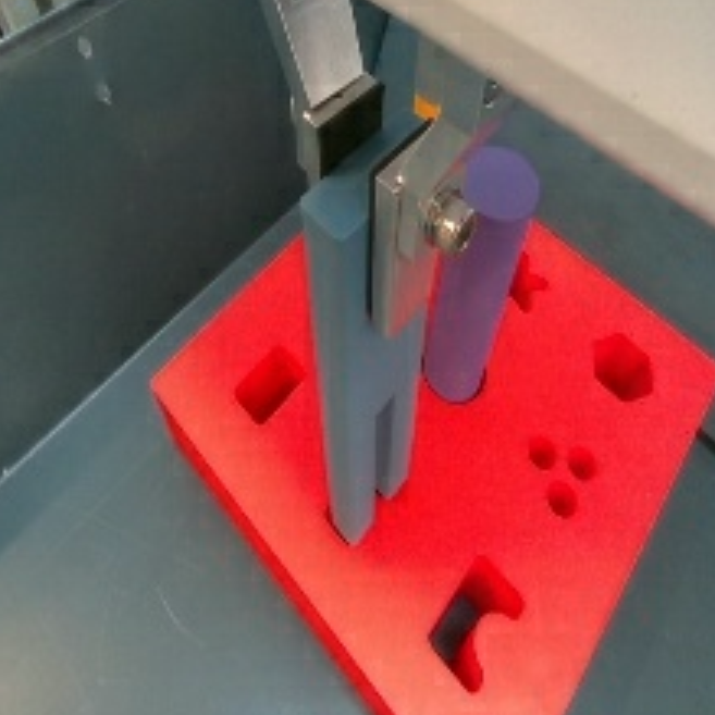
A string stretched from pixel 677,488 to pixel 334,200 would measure 29 centimetres.
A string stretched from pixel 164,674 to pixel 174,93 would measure 25 centimetres.
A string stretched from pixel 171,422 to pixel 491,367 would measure 18 centimetres.
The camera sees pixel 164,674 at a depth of 26 centimetres.
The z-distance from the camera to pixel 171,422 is 28 centimetres.
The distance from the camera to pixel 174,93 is 31 centimetres.
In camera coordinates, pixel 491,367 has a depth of 29 centimetres.
